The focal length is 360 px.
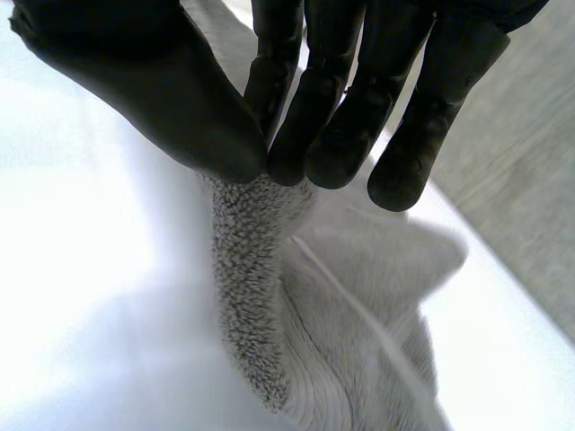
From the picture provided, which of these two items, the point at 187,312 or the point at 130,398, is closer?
the point at 130,398

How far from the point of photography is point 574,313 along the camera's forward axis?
1.549 ft

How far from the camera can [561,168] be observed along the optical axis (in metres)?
0.485

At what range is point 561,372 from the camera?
42.7cm

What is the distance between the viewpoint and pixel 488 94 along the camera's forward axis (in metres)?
0.557

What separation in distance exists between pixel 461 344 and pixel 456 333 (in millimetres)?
12

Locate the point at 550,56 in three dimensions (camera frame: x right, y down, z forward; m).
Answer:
(0.376, -0.222, 0.496)

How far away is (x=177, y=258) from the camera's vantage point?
32.9 centimetres

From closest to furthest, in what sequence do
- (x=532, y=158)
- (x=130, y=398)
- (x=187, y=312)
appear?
1. (x=130, y=398)
2. (x=187, y=312)
3. (x=532, y=158)

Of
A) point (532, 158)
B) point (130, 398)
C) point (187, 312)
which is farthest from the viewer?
point (532, 158)

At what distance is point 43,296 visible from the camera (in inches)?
10.62

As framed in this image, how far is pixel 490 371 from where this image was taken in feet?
1.270

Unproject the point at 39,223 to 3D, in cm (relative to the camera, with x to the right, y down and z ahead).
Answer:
(-21.1, 0.9, 30.2)

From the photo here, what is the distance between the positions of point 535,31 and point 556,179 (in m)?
0.218

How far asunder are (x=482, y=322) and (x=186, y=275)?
0.359 m

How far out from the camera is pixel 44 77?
398 mm

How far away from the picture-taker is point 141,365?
266 millimetres

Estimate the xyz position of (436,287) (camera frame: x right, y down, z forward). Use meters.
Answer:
(0.187, 0.093, 0.434)

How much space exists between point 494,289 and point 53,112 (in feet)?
1.927

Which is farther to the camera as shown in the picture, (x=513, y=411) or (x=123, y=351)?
(x=513, y=411)

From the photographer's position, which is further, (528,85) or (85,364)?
(528,85)

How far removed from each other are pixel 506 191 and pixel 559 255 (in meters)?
0.113

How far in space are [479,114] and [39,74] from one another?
616 mm
